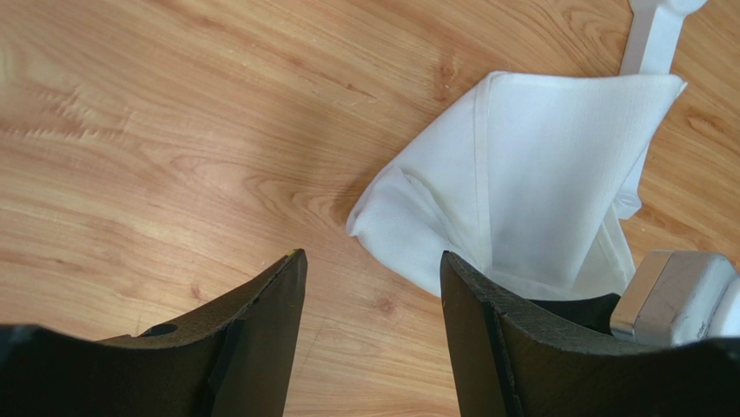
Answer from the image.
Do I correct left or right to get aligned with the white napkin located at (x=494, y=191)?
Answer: right
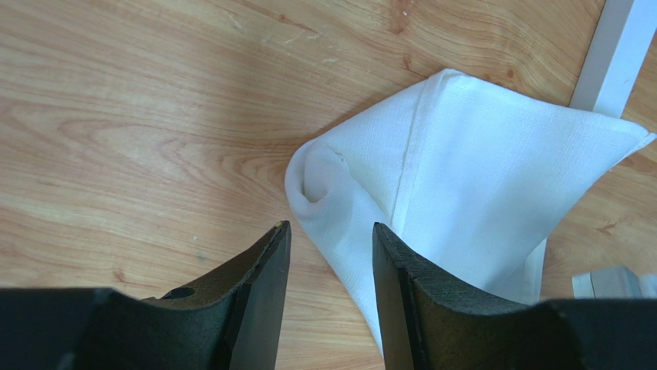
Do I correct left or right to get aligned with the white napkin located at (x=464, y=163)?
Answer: right
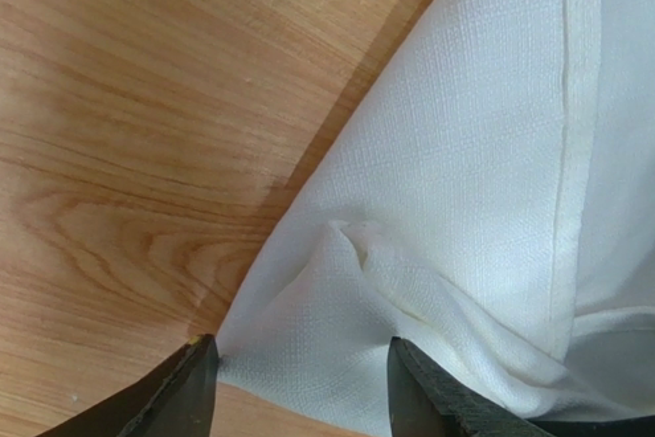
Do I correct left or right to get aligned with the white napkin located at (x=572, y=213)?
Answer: right
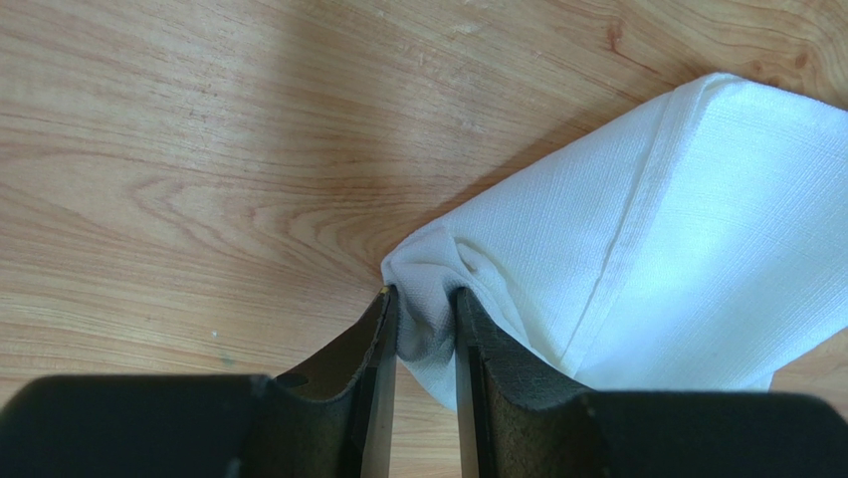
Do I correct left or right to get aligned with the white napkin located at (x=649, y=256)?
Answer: right
